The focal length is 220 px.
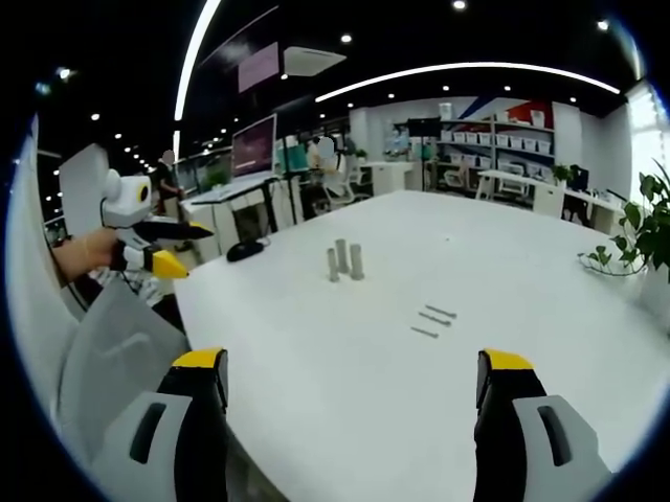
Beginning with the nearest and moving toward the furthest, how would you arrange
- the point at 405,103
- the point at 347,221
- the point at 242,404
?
the point at 242,404 < the point at 347,221 < the point at 405,103

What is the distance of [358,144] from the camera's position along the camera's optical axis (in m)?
5.691

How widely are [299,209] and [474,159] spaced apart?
13.952 feet

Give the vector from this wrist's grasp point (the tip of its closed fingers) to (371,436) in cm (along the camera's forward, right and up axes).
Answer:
(3.0, 1.9, -10.7)

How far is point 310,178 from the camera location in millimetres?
2534

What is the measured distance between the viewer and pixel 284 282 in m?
0.423

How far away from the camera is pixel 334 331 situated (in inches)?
11.66

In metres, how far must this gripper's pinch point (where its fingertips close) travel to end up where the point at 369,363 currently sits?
0.134

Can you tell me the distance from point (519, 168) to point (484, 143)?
1273mm

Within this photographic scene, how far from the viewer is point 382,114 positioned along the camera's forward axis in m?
5.325

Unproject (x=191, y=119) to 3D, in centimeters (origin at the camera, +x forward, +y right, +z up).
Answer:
(331.5, -342.2, 300.1)

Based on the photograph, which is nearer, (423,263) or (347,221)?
(423,263)

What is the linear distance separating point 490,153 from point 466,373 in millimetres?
5324

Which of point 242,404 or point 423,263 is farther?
point 423,263

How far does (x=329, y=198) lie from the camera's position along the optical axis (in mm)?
2468

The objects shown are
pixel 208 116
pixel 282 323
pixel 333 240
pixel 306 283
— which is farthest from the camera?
pixel 208 116

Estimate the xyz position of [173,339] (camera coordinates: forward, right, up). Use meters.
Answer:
(0.259, -0.279, -0.136)

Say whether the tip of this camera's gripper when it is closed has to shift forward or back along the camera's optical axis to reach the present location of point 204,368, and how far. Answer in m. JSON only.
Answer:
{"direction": "back", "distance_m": 0.051}

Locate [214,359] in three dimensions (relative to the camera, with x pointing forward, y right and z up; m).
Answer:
(0.084, -0.063, -0.050)

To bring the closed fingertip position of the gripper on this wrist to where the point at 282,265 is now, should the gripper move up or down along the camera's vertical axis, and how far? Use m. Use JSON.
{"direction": "up", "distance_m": 0.039}

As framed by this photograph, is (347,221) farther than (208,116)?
No

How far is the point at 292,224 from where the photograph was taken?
7.501 feet

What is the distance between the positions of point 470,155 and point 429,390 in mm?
5481

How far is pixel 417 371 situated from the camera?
21.9 centimetres

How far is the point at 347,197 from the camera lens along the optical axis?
2.588 m

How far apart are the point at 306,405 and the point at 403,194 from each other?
1.106 meters

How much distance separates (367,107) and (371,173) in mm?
3212
